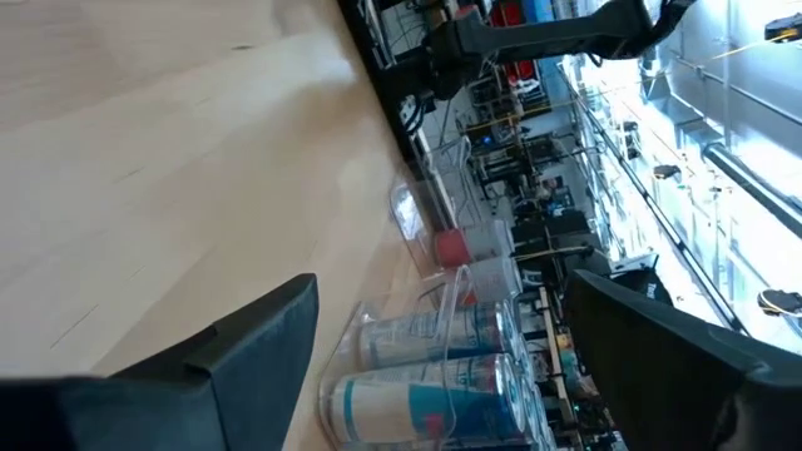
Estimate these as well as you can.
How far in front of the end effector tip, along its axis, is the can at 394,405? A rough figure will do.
12 cm
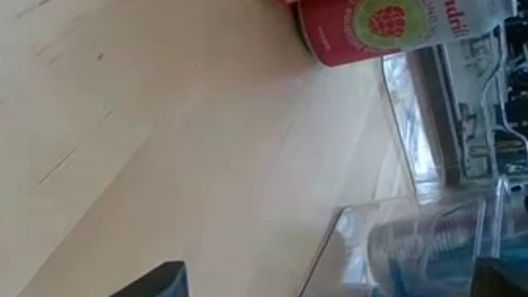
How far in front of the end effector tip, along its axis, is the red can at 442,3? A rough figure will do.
20 cm
